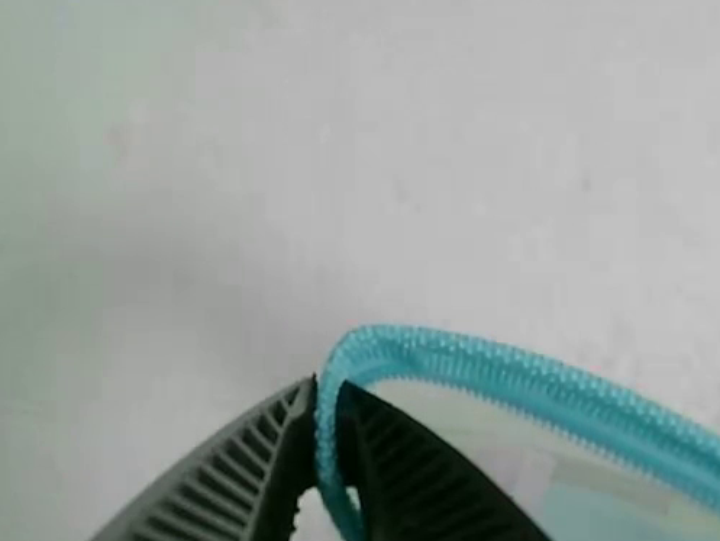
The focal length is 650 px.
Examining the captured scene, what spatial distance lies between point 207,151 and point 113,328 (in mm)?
92

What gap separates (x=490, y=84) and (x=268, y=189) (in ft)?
0.370

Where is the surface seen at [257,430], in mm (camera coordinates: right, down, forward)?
(-17, 27, 111)

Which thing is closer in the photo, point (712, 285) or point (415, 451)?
point (415, 451)

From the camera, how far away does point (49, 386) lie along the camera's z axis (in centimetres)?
29.9

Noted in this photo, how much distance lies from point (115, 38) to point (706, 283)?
0.295 metres

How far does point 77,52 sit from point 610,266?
0.884 feet

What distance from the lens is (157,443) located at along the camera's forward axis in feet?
0.959

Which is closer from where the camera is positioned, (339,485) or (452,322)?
(339,485)

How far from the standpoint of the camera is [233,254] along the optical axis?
0.299 m

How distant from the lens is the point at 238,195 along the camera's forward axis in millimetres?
303

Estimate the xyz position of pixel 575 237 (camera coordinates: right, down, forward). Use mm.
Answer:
(95, -15, 290)

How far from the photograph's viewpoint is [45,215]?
309mm

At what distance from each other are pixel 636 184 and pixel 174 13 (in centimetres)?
23.1

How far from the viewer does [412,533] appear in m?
0.086

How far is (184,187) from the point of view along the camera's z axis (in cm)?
30.5

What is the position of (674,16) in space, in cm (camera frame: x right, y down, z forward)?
(14.3, -11.5, 29.9)

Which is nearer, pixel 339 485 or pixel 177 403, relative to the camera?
pixel 339 485

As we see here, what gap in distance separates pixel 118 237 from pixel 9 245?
5.3cm

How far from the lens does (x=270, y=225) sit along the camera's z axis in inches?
11.81

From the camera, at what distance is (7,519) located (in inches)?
11.53
